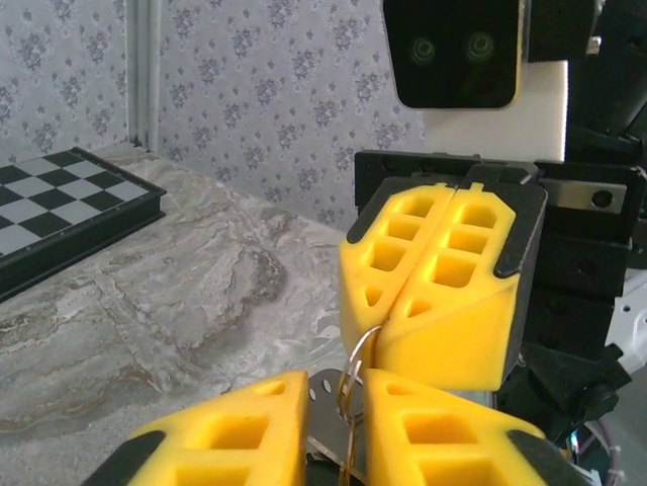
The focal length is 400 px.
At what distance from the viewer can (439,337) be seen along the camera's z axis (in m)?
0.09

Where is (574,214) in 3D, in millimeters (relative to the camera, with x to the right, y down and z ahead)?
(85, -10, 136)

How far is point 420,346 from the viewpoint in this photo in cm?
9.3

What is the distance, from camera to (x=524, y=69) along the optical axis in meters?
0.13

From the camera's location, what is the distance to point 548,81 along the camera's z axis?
125 millimetres

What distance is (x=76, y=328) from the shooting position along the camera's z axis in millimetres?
406

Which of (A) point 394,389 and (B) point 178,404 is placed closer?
(A) point 394,389

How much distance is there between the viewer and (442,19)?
0.12 meters

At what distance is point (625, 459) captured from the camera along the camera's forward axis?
45.2cm

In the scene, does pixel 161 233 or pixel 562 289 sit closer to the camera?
pixel 562 289

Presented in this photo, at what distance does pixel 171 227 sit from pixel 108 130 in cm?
31.8

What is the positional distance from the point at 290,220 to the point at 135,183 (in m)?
0.25

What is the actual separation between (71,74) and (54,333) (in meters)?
0.45

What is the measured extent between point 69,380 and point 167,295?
139mm

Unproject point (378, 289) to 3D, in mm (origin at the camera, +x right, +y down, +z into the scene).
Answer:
(13, 12, 103)

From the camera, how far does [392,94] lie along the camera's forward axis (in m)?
0.65

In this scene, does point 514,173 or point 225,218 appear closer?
point 514,173

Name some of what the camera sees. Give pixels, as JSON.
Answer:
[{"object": "keyring", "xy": [356, 368]}]
